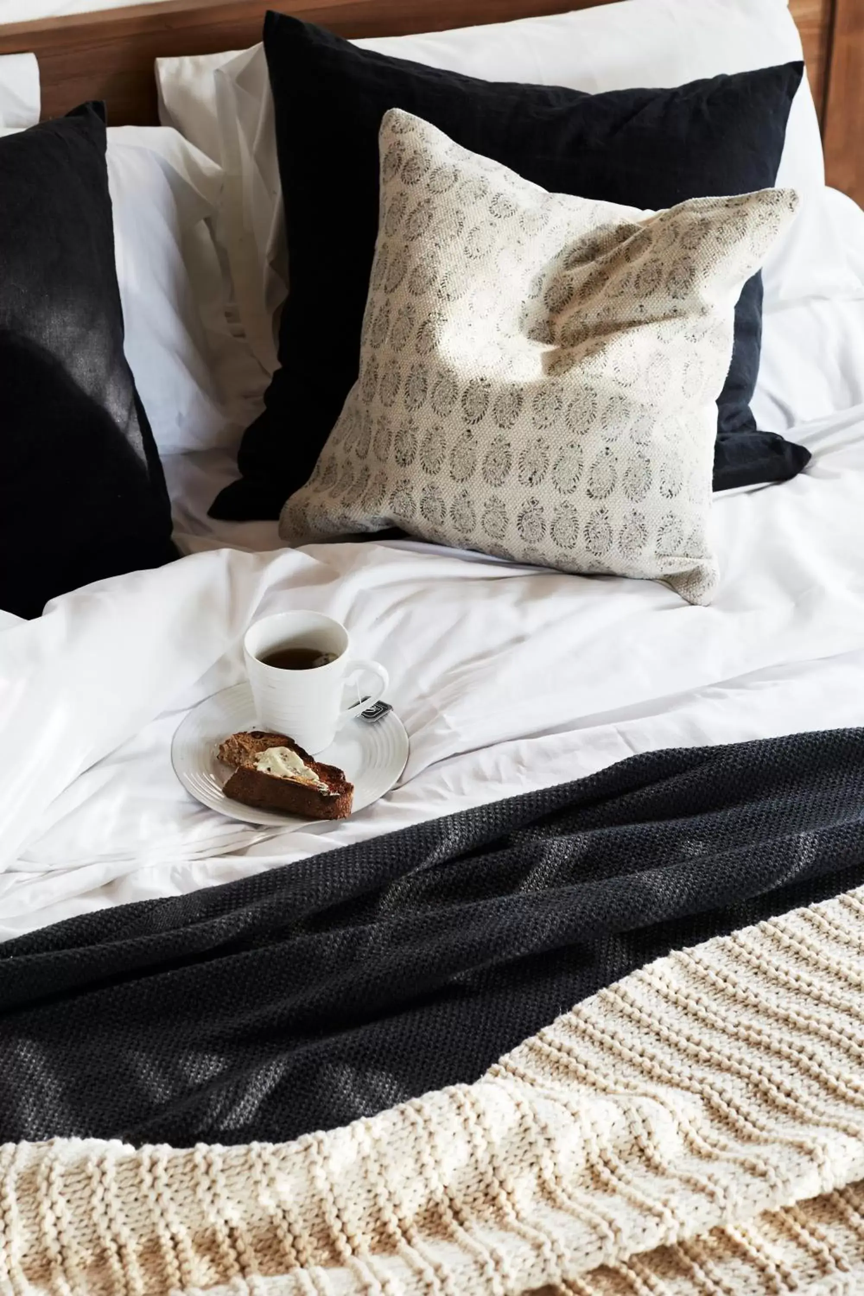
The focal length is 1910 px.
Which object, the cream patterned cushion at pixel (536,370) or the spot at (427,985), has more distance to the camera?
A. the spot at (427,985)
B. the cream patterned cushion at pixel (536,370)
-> B
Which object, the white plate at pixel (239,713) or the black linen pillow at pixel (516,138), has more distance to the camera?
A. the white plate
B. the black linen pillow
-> B
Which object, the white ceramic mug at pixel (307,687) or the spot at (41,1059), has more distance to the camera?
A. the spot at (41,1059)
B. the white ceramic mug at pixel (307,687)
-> B
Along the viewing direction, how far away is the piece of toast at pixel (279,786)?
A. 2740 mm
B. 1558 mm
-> B
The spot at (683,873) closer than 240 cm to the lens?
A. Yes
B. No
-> A
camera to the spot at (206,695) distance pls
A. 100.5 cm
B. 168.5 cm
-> B
